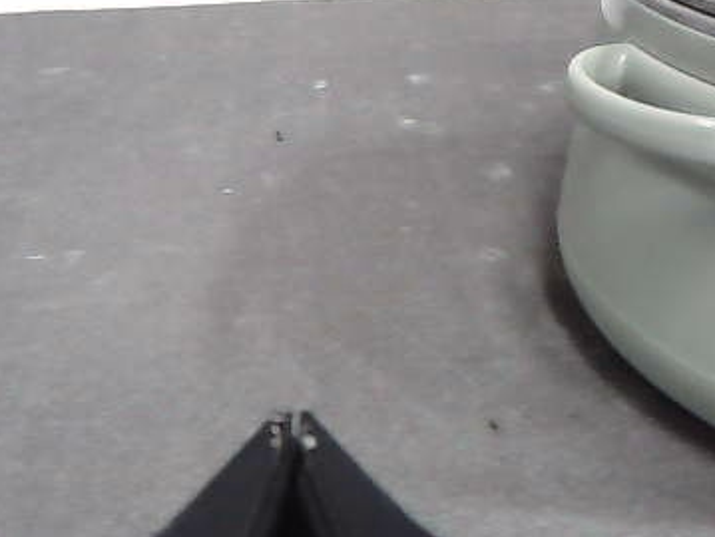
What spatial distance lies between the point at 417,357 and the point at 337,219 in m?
0.112

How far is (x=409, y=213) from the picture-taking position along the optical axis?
43.5cm

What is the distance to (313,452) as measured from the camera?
11.5cm

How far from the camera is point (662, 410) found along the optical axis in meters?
0.316

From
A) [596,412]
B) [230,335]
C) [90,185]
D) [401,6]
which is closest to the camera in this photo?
[596,412]

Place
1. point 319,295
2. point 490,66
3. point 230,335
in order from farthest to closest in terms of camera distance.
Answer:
point 490,66
point 319,295
point 230,335

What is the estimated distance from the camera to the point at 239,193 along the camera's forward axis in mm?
455

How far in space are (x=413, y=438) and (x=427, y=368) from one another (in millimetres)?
38

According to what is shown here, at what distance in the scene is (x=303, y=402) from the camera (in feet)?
1.047

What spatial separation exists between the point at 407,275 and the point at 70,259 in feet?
0.498

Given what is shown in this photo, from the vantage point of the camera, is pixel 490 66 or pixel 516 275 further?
pixel 490 66

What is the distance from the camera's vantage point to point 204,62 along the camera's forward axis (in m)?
0.626

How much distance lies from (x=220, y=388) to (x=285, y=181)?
167 millimetres

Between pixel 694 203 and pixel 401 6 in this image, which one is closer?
pixel 694 203

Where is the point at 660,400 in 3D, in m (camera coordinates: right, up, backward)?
(0.103, -0.045, -0.321)

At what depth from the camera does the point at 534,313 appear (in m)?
0.365

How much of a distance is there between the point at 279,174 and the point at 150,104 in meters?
0.135

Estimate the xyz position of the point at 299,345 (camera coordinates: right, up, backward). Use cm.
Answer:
(-2.2, -3.0, -34.7)

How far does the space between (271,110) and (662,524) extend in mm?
353

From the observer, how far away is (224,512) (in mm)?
98

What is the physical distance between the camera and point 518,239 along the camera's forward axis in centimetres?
41.4

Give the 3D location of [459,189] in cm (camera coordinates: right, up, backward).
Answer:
(5.1, 3.9, -45.7)

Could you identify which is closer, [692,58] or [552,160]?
[692,58]
